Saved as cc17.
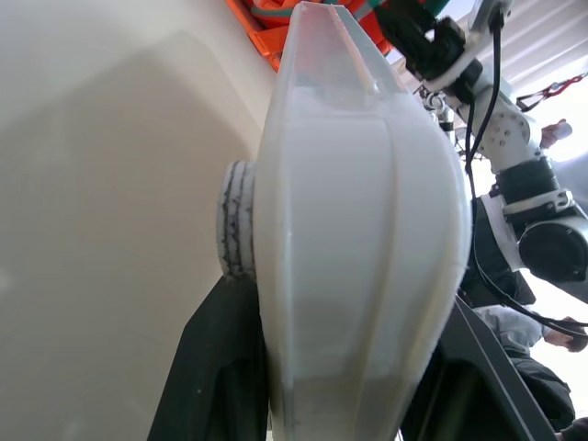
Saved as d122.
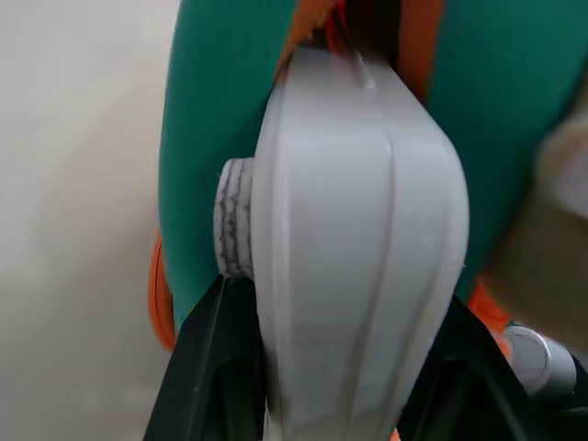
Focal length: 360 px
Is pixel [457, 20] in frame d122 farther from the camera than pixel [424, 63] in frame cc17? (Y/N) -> N
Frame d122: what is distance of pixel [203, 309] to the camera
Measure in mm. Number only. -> 66
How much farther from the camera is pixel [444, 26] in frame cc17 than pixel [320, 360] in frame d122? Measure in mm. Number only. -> 260
